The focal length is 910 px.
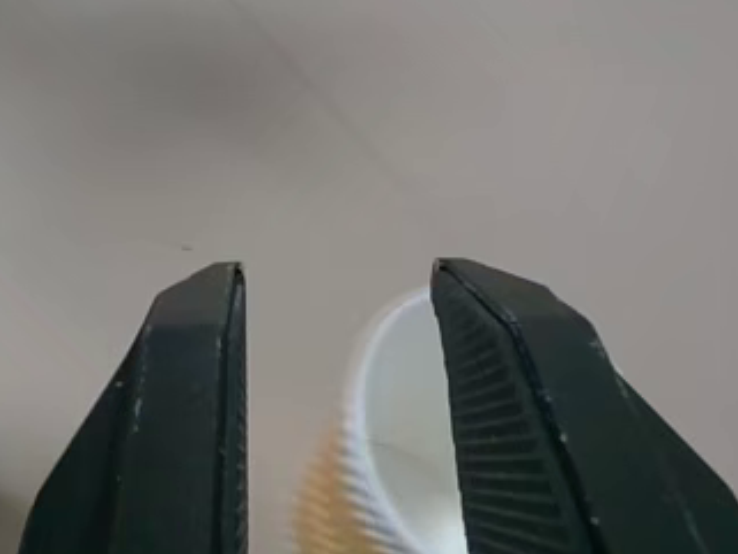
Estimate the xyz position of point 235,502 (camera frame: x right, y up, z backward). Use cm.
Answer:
(-1.0, -1.7, -6.8)

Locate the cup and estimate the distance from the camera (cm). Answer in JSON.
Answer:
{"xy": [382, 518], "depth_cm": 20.2}

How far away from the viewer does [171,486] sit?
6.6cm

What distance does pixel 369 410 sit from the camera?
213 mm

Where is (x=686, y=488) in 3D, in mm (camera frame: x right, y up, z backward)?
(22, -15, -70)

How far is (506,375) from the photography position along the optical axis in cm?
7.9

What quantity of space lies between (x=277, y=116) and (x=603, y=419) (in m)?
0.293

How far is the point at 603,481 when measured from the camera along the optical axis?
6.9 cm

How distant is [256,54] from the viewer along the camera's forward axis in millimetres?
365

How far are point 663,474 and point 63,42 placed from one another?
12.38 inches

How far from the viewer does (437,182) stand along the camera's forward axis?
14.30 inches

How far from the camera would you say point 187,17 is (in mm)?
363

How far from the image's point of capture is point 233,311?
3.35 inches
